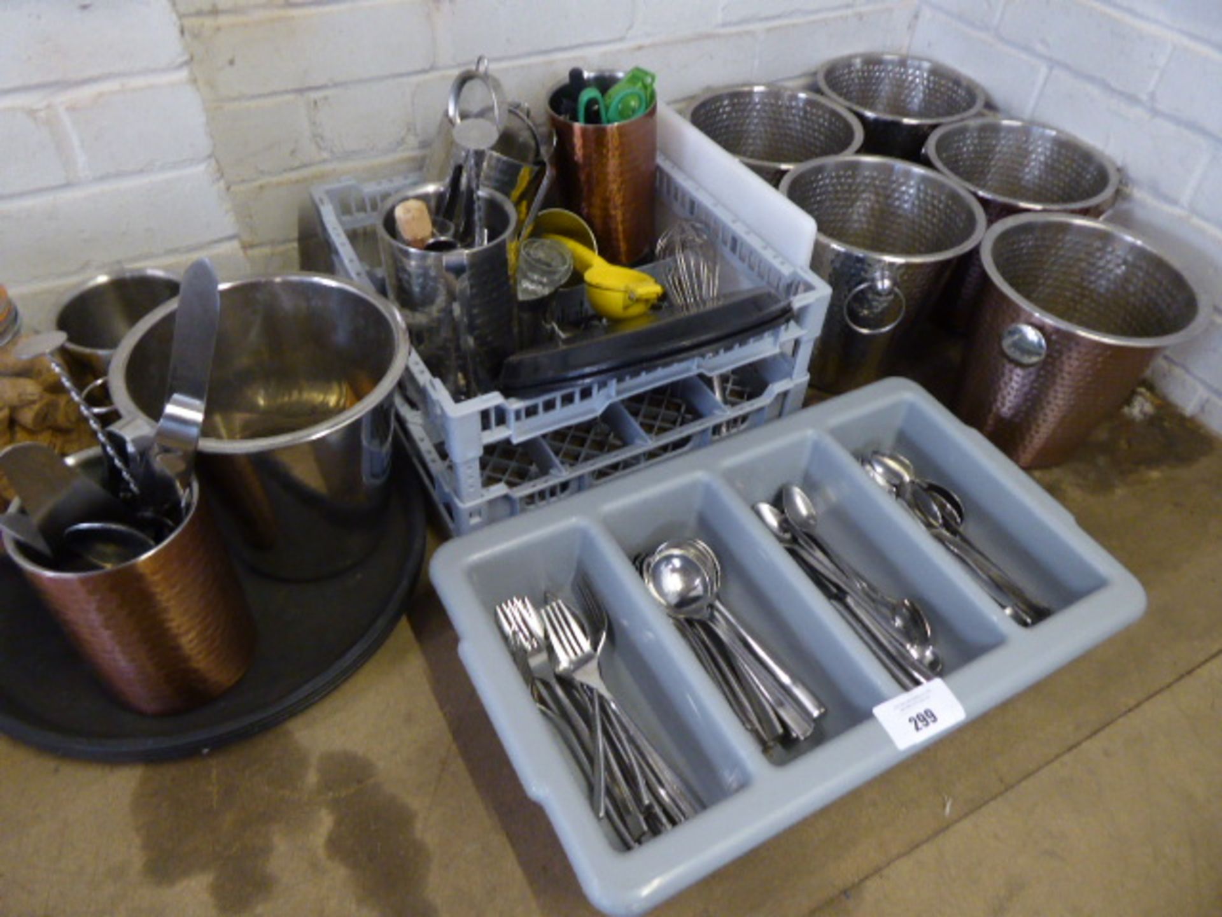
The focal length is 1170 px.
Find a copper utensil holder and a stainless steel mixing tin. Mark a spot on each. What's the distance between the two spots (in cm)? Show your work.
Copper utensil holder: at (609, 174), depth: about 107.1 cm
Stainless steel mixing tin: at (287, 416), depth: about 99.4 cm
Difference across the image: about 35.2 cm
Depth difference = 107.1 - 99.4 = 7.7 cm
Distance = sqrt(difference across the image^2 + depth difference^2) = sqrt(35.2^2 + 7.7^2) = 36.0 cm
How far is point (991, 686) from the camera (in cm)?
84.0
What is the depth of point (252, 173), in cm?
109.6
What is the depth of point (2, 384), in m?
0.894
